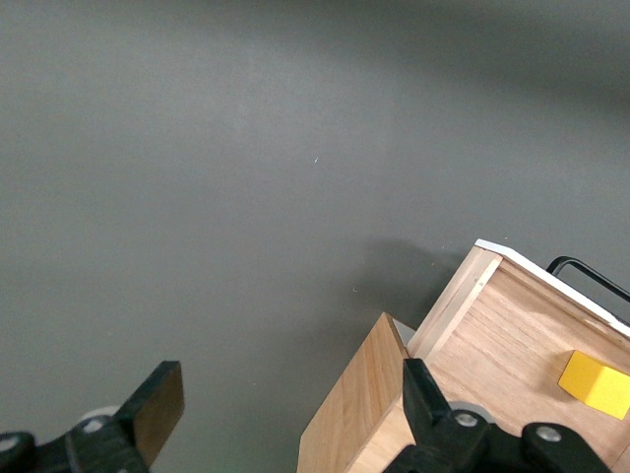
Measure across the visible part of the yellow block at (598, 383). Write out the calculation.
Real size ≈ 5.1 cm
Edge pixels: (588, 405), (608, 365)
Apparent size = sqrt((608 - 588)^2 + (405 - 365)^2) = 45 px
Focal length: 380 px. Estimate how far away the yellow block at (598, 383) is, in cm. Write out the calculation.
Distance = focal length * real size / apparent size = 380 * 5.1 / 45 = 43.1 cm
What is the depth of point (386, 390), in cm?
42.4
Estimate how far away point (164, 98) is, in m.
0.546
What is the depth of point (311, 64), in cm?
53.2
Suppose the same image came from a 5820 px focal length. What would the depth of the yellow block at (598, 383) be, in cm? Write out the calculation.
Distance = focal length * real size / apparent size = 5820 * 5.1 / 45 = 659.6 cm
